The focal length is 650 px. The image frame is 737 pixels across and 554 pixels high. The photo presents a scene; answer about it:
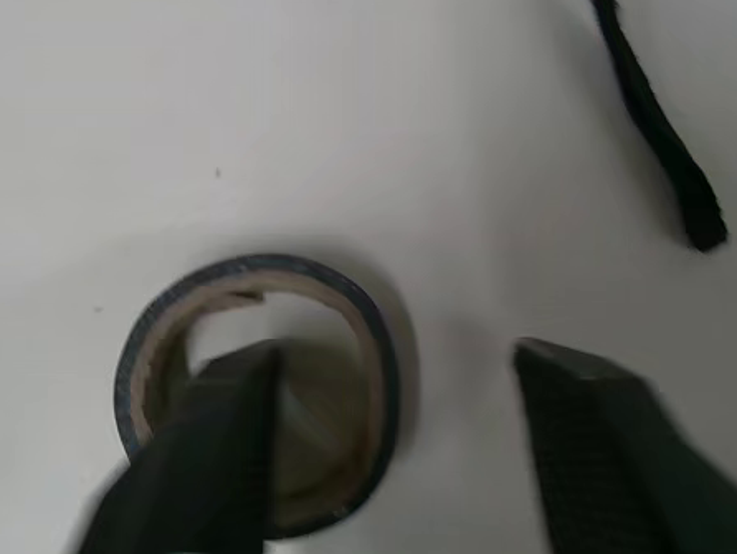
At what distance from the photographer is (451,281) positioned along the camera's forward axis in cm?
10.7

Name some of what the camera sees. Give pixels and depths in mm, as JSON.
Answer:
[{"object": "black tape roll", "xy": [380, 386], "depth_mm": 98}]

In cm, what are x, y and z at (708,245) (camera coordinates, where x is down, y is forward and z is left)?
(-0.5, 10.7, -5.5)

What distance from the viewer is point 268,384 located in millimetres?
101

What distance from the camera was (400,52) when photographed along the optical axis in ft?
0.364

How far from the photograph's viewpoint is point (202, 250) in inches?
4.13

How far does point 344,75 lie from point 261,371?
51 millimetres

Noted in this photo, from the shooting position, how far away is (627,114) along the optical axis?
110 mm

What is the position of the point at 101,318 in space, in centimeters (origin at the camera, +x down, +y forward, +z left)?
(0.7, 10.3, 4.3)

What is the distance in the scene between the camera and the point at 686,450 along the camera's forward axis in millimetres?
69

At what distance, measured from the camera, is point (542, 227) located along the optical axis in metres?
0.109

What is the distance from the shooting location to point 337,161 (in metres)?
0.108

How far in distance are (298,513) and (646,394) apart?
2.06 inches

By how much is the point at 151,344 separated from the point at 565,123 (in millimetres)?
76
